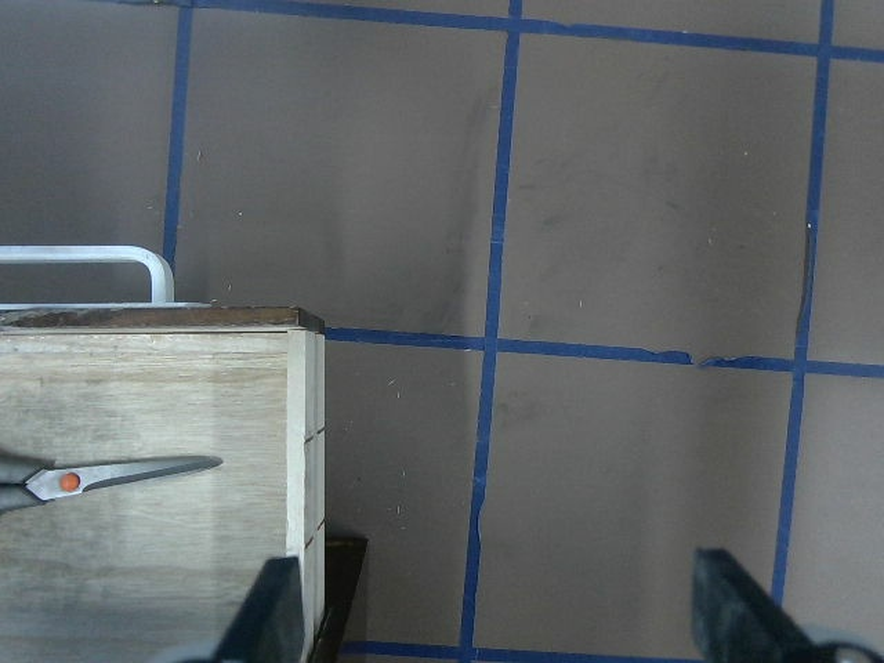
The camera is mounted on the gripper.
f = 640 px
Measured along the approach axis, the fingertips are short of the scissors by 18.7 centimetres.
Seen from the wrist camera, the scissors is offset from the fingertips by 24.2 centimetres left.
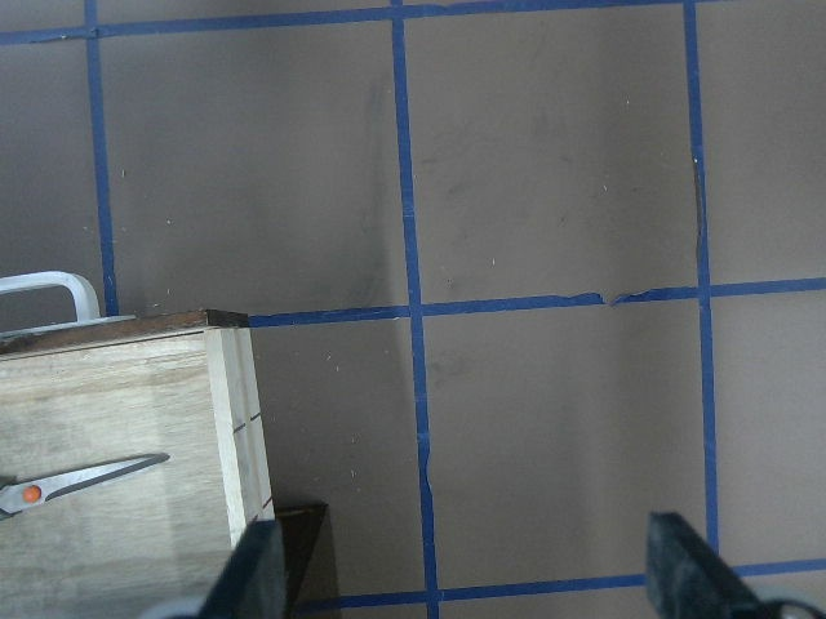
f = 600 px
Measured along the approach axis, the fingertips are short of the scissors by 19.1 centimetres.
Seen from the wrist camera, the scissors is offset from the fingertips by 25.4 centimetres left.
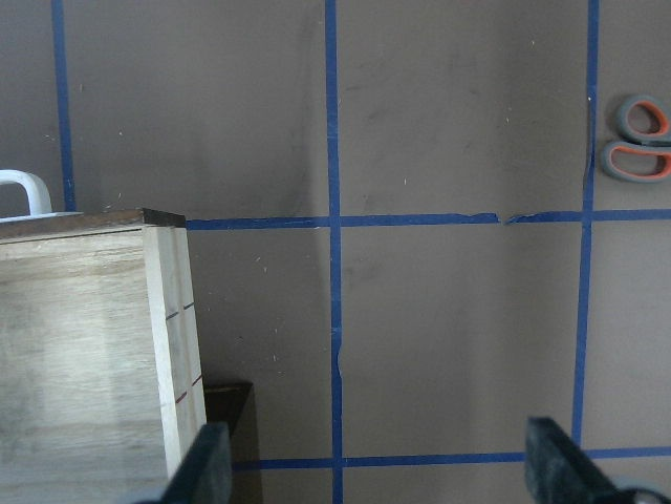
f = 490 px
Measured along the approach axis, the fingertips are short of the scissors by 30.4 centimetres.
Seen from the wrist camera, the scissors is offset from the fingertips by 27.7 centimetres right.
